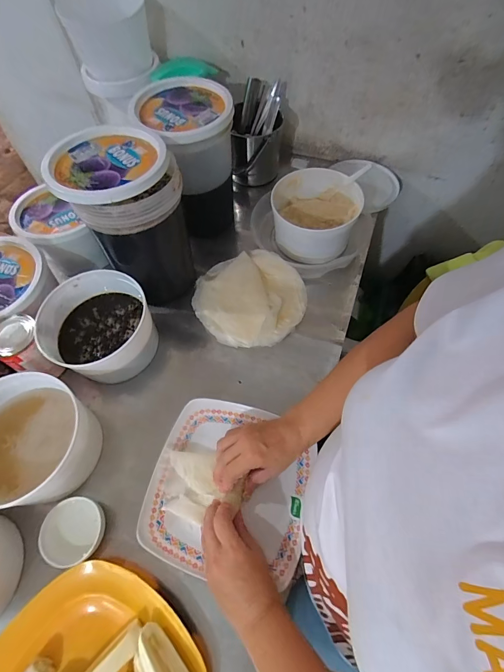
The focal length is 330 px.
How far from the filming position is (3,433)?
0.482 metres

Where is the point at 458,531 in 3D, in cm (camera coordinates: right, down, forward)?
(11.8, 11.1, 19.0)

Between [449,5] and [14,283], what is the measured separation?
2.967ft

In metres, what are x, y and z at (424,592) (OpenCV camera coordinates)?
(0.094, 0.140, 0.183)

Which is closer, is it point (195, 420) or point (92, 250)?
point (195, 420)

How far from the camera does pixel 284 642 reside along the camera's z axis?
33.5cm

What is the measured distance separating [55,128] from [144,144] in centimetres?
113.2

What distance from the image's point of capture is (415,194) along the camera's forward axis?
35.52 inches

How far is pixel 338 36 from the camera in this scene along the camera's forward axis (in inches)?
29.45

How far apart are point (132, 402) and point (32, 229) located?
370 millimetres

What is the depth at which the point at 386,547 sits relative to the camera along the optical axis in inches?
7.94

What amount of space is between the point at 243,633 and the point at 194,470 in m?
0.196

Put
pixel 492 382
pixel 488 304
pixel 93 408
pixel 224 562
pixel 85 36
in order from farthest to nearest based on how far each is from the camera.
pixel 85 36, pixel 93 408, pixel 224 562, pixel 488 304, pixel 492 382

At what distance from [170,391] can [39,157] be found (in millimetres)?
1441

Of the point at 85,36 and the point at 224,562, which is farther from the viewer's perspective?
the point at 85,36

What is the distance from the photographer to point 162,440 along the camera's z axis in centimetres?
53.6

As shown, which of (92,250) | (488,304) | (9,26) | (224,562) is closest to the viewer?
(488,304)

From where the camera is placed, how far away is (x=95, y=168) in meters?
0.482

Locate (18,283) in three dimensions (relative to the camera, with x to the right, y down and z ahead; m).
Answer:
(-0.392, -0.088, 0.560)

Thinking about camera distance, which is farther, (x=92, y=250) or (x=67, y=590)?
(x=92, y=250)

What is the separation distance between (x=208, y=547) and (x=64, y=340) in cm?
39.0

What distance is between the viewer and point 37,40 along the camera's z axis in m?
0.984

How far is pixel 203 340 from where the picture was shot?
61.3cm
